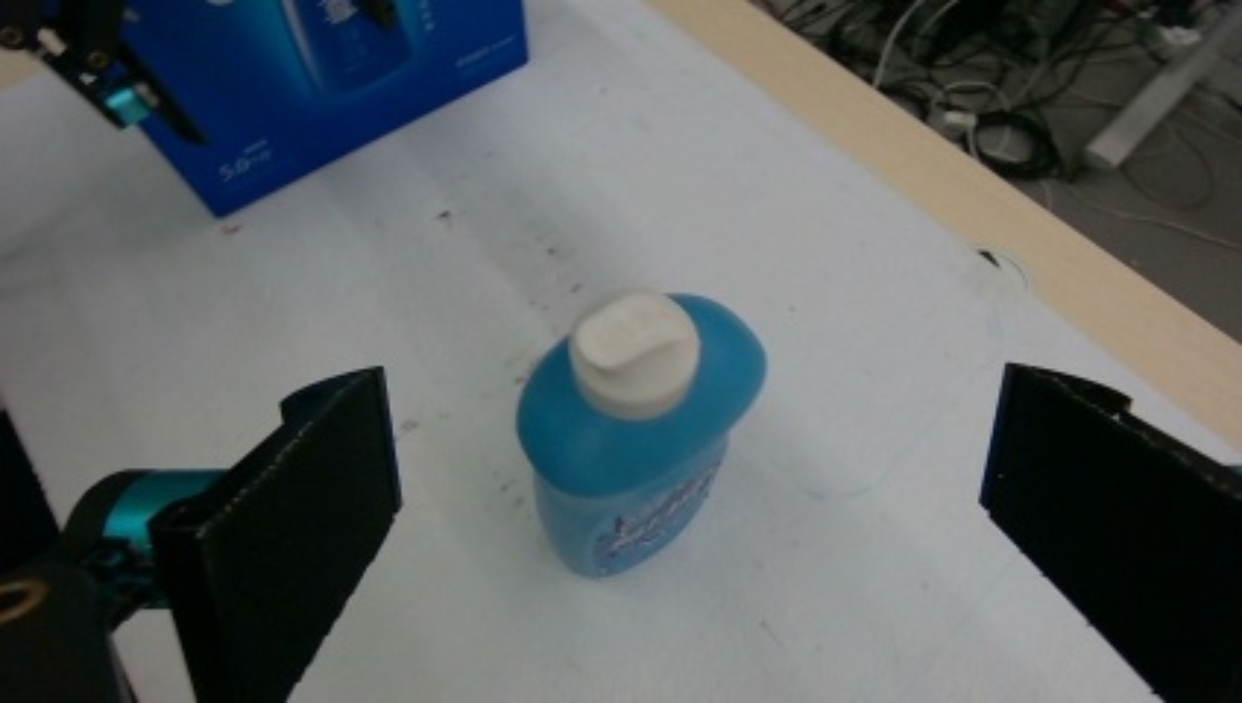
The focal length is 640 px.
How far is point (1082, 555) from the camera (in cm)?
7.8
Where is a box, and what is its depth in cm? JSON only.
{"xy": [291, 77], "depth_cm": 37.1}
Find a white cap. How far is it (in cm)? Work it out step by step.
Position in the image: (637, 335)
Endpoints: (577, 386), (693, 329)
Size in the image = √((693 − 577)² + (386 − 329)²) = 129 px
Actual size ≈ 3.1 cm
Depth = focal length × actual size / size in the image = 640 × 3.1 / 129 = 15.4 cm
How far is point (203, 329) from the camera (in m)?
0.37
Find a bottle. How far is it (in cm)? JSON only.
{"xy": [640, 391], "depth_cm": 15.3}
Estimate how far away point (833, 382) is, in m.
0.36
